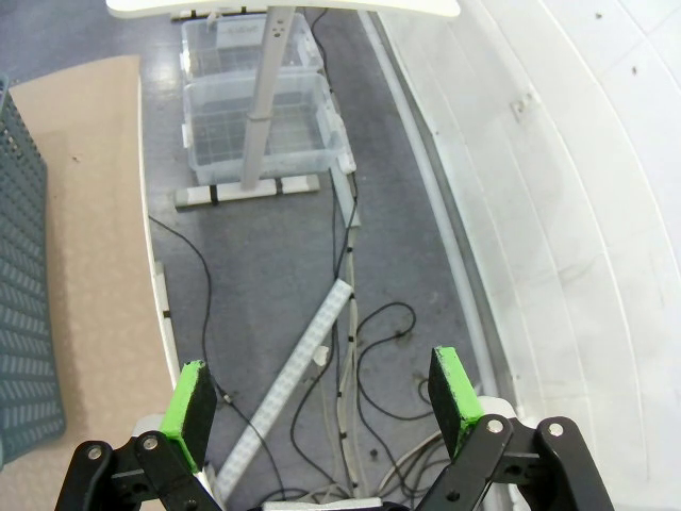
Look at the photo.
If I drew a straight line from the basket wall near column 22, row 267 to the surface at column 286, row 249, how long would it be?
103.9 cm
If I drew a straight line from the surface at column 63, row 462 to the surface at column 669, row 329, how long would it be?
112.1 cm
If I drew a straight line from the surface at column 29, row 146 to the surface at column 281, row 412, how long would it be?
102.3 cm
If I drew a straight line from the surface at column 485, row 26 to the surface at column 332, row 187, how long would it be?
80.0 cm
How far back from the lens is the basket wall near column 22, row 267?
23.4 cm
